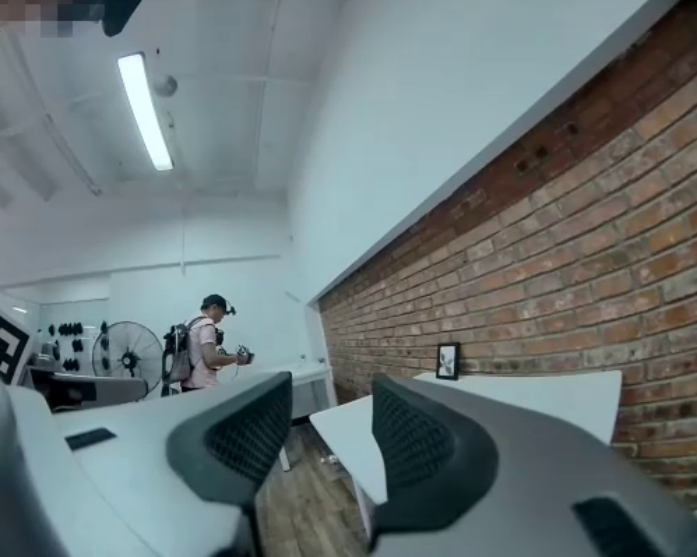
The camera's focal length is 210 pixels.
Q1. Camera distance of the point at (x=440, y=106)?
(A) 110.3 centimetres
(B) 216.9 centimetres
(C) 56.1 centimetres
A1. C

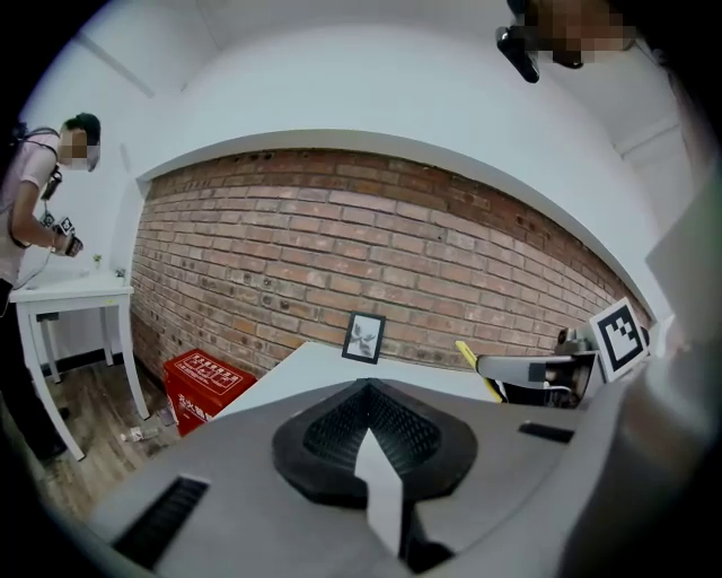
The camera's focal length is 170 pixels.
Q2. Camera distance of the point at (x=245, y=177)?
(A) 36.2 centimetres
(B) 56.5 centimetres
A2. B

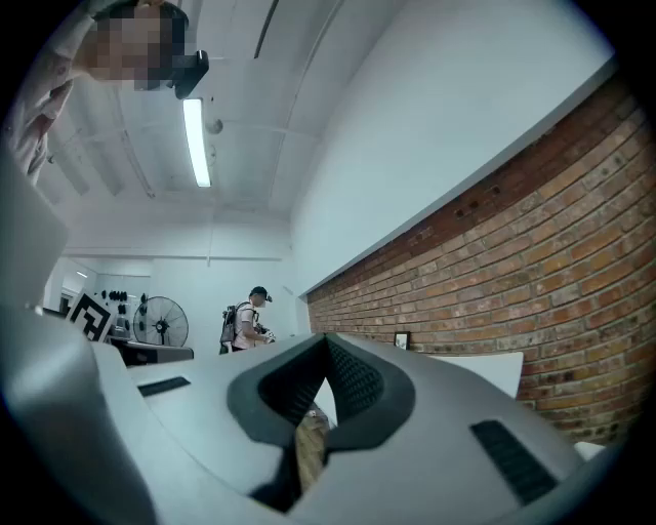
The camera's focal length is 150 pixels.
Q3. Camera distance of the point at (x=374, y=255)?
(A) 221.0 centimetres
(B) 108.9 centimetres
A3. B

